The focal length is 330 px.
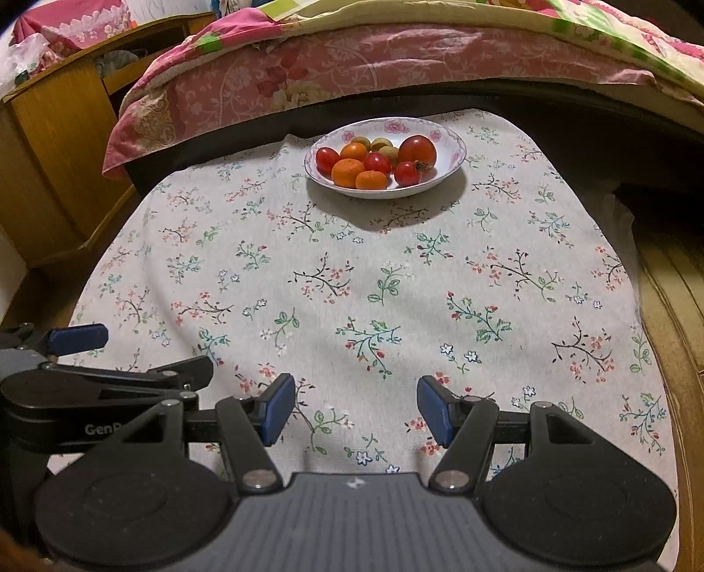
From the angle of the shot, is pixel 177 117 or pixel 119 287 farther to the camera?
pixel 177 117

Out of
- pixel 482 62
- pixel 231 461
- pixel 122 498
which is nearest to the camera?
pixel 122 498

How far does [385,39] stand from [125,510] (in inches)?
20.65

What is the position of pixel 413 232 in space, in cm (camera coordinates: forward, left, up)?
(29.7, -5.0, 7.0)

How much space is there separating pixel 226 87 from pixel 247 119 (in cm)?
6.7

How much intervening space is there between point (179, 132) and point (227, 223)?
25.4 cm

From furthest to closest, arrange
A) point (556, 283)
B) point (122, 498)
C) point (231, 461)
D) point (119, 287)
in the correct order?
point (119, 287) → point (556, 283) → point (231, 461) → point (122, 498)

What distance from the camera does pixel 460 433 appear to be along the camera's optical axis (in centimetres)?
7.6

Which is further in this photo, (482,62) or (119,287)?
(482,62)

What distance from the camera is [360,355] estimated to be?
0.228 metres

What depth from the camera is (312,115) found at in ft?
1.412

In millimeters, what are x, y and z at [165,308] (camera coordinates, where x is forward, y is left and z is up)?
(275, 186, -1)

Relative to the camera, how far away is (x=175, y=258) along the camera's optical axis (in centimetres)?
32.2

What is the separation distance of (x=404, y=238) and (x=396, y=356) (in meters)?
0.120

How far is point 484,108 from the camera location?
41.5 cm

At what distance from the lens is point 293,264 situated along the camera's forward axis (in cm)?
29.7

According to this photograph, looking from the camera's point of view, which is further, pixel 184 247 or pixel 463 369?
pixel 184 247

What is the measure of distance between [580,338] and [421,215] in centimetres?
18.6

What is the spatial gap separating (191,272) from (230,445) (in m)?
0.291

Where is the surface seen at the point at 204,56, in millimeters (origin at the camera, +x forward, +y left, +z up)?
(345, 235, 380)

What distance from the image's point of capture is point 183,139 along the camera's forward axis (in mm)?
432

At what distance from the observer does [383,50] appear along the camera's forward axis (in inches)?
14.20

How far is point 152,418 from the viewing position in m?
0.072
